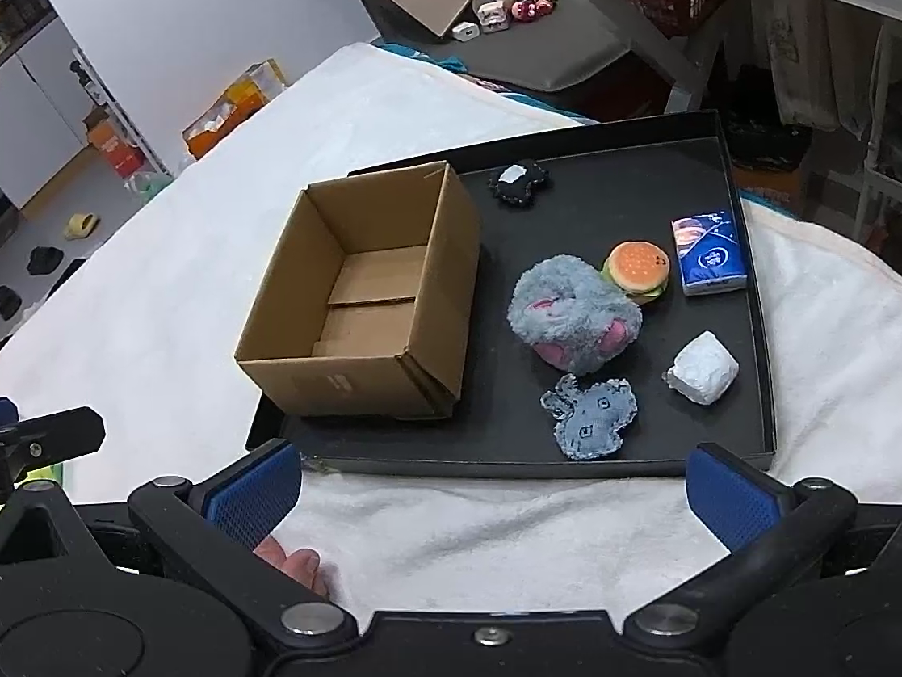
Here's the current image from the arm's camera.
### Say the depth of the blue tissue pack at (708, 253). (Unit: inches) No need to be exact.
approximately 18 inches

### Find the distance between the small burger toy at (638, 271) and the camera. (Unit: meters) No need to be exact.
approximately 0.46 meters

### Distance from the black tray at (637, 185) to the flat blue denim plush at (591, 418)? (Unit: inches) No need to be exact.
approximately 10 inches

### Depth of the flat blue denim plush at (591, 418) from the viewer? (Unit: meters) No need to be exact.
approximately 0.41 meters

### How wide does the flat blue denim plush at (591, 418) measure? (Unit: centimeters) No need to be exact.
approximately 6 centimeters

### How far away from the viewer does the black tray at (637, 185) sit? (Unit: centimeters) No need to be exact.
approximately 56 centimeters

